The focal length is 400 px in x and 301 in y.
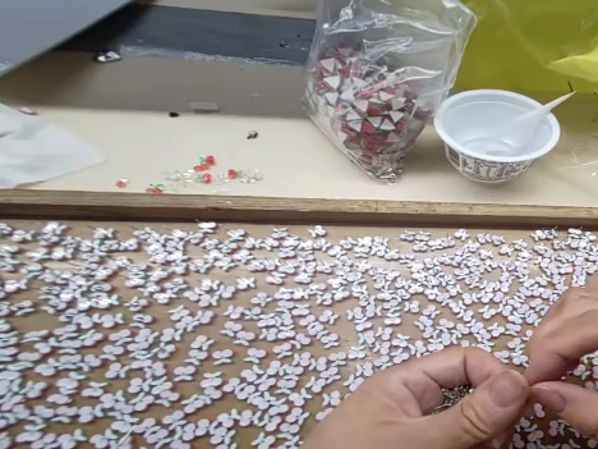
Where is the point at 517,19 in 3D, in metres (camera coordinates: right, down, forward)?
(0.137, -0.185, 0.252)

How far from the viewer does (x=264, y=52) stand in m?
0.425

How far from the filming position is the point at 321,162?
1.091ft

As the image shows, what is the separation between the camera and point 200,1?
0.476m

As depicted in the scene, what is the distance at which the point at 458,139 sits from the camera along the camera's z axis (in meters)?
0.292

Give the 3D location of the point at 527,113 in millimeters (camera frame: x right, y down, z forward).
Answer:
(152, -108, 260)

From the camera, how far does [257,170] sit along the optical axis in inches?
13.22

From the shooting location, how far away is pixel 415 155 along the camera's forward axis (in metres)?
0.319

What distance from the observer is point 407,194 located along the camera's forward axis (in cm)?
30.0

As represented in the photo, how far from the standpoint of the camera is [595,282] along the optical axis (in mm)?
217

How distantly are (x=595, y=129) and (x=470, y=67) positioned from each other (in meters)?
0.128

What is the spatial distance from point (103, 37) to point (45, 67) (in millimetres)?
56

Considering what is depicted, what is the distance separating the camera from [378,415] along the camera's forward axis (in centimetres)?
15.2

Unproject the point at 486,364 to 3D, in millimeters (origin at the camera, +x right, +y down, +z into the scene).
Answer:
(75, 80, 157)
